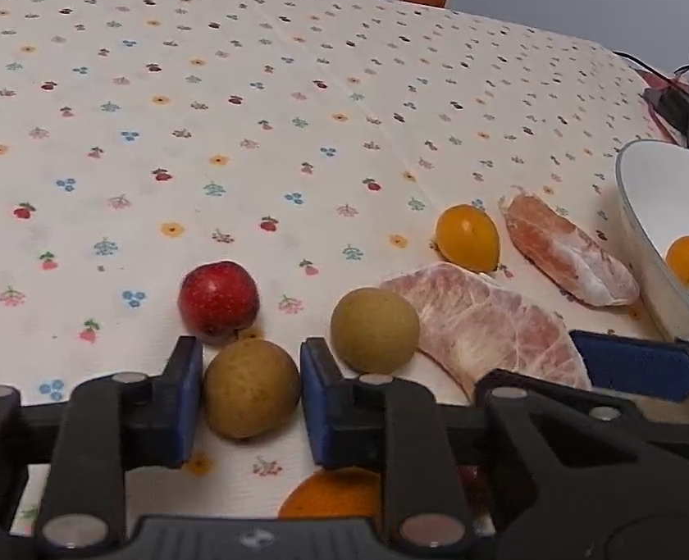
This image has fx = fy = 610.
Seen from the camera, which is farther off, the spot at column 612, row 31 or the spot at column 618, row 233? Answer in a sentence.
Ranking the spot at column 612, row 31 and the spot at column 618, row 233 by depth, the farther comes out as the spot at column 612, row 31.
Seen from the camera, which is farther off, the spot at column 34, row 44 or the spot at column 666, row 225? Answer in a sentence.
Ranking the spot at column 34, row 44 and the spot at column 666, row 225 by depth, the farther comes out as the spot at column 666, row 225.
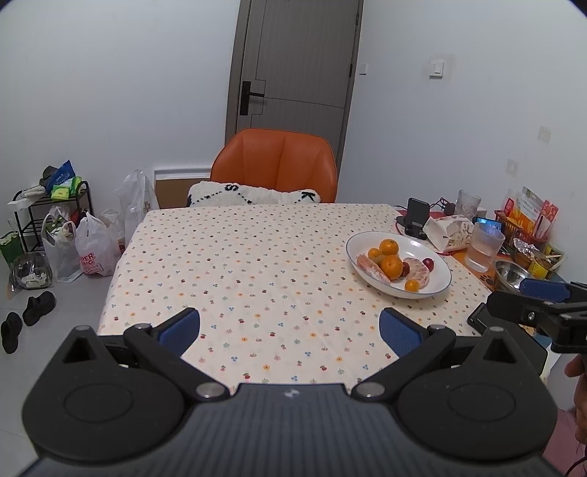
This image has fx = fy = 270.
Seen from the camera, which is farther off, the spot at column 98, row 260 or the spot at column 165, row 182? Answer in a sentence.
Ranking the spot at column 98, row 260 and the spot at column 165, row 182 by depth, the farther comes out as the spot at column 165, row 182.
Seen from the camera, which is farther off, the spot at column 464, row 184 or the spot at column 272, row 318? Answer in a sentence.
Ranking the spot at column 464, row 184 and the spot at column 272, row 318 by depth, the farther comes out as the spot at column 464, row 184.
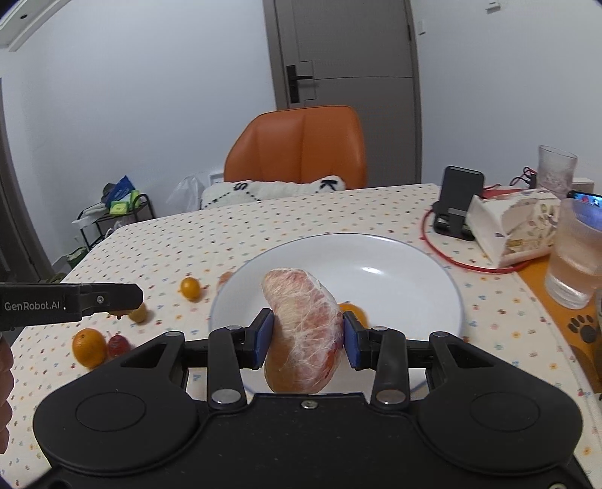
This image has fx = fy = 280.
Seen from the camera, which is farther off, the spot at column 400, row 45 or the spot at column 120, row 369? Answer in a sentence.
Ranking the spot at column 400, row 45 and the spot at column 120, row 369 by depth, the farther comes out as the spot at column 400, row 45.
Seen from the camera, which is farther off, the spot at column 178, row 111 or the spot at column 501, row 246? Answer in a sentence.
Ranking the spot at column 178, row 111 and the spot at column 501, row 246 by depth, the farther comes out as the spot at column 178, row 111.
